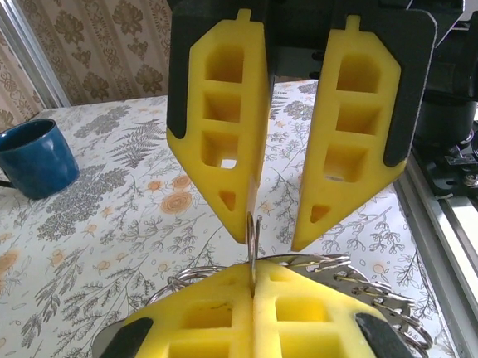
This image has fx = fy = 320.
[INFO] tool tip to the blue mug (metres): 0.427
